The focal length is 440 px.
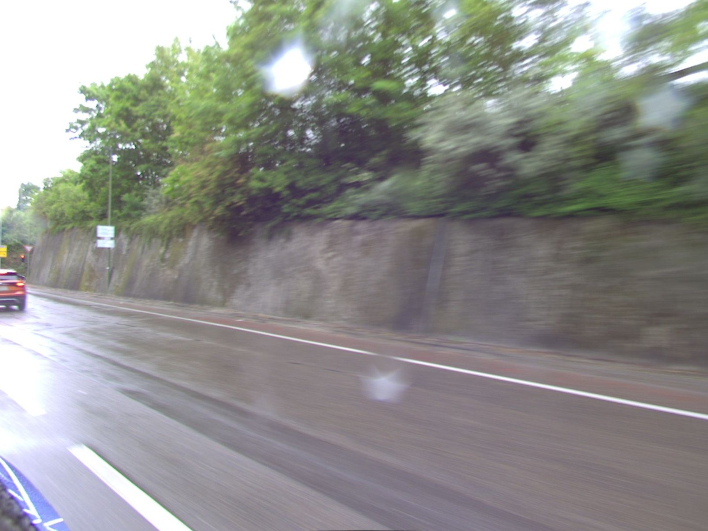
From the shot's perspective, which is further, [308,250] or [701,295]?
[308,250]

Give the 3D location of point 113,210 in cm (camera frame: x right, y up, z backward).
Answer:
(-1590, 352, -2969)

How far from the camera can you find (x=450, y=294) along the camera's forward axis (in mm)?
8350

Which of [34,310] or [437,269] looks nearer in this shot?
[437,269]

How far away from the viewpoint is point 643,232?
20.2 ft

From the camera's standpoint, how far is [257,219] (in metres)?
15.0

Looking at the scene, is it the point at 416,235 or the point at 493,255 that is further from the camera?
the point at 416,235

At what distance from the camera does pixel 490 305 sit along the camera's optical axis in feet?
25.3

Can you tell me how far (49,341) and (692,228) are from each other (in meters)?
11.7

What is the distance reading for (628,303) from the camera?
6144mm

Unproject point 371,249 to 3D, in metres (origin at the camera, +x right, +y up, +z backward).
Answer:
(0.41, 0.36, -10.26)

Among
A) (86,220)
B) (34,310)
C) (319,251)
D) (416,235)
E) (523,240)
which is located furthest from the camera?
(86,220)

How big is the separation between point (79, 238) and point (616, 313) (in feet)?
122

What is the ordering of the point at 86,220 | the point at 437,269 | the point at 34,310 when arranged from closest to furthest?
the point at 437,269 < the point at 34,310 < the point at 86,220

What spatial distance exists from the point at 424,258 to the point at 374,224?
1831mm

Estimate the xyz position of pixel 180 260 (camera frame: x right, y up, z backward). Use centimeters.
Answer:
(-716, 20, -1851)

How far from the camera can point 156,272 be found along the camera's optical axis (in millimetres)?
20315

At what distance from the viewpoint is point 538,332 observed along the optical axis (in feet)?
22.8

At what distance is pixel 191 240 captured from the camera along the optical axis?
18118mm

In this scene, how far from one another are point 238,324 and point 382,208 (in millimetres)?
5187

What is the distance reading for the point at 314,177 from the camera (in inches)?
507

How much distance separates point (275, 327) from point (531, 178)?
277 inches

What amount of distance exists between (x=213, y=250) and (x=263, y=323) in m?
5.56
